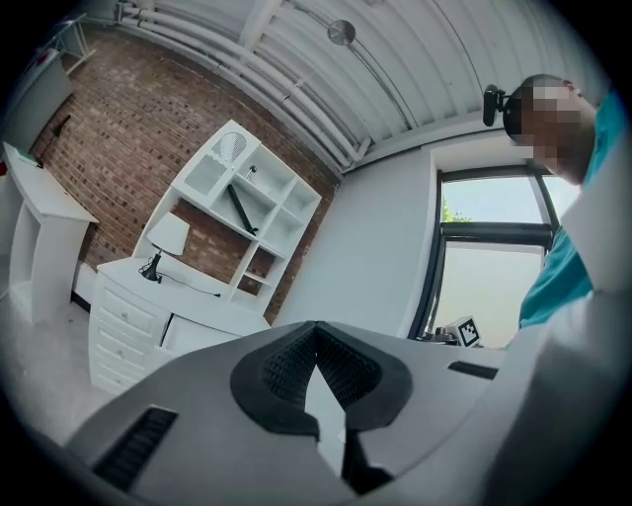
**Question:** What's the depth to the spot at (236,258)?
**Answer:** About 48.9 in

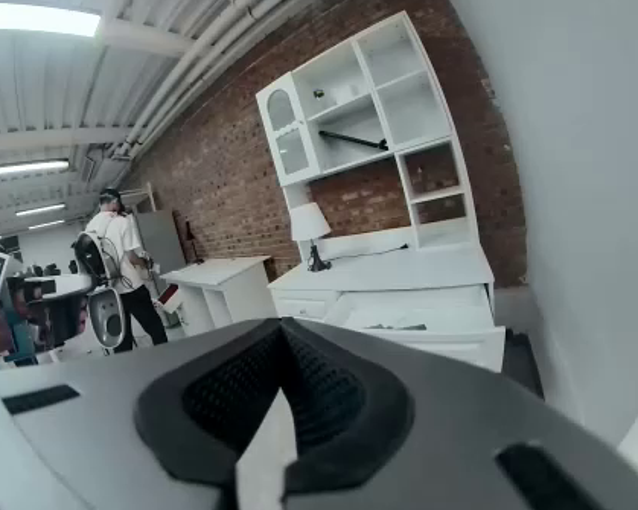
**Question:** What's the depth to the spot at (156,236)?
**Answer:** About 98.1 in

